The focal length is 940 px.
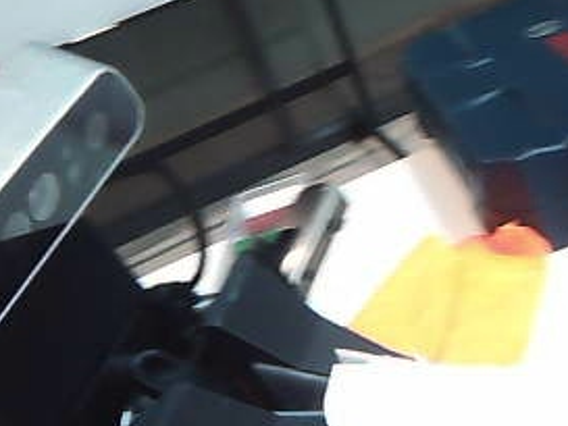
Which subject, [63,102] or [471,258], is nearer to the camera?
[63,102]

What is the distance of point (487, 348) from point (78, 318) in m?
0.455

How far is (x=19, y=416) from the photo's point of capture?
22.8 cm

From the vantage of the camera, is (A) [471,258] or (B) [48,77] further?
(A) [471,258]

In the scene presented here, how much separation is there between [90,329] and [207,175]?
309.2 cm

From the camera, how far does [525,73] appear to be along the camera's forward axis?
2.842 ft

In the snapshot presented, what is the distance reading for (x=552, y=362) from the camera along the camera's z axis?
2.020ft

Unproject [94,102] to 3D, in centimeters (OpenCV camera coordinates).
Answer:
(-4.0, -2.4, 21.0)

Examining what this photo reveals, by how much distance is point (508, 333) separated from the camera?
65.7 centimetres

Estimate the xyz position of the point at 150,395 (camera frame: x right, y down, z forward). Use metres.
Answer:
(-0.031, 0.044, 0.232)

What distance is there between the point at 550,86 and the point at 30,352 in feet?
2.179

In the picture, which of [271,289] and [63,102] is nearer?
[63,102]

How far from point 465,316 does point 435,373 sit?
52.2cm

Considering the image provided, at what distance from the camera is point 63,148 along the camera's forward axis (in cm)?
20.3

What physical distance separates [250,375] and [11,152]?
0.259 ft

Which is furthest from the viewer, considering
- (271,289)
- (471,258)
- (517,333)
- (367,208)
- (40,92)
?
(367,208)

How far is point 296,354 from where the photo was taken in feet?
0.742

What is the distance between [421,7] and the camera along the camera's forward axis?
324.8 cm

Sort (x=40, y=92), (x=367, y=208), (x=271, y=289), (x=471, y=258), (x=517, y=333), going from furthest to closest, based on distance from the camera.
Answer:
(x=367, y=208) → (x=471, y=258) → (x=517, y=333) → (x=271, y=289) → (x=40, y=92)

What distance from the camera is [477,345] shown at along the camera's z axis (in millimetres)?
661

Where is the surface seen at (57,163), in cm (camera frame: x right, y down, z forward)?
(-4.6, -1.0, 20.2)

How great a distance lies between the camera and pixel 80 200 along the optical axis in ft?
0.701

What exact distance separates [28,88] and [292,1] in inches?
119.87
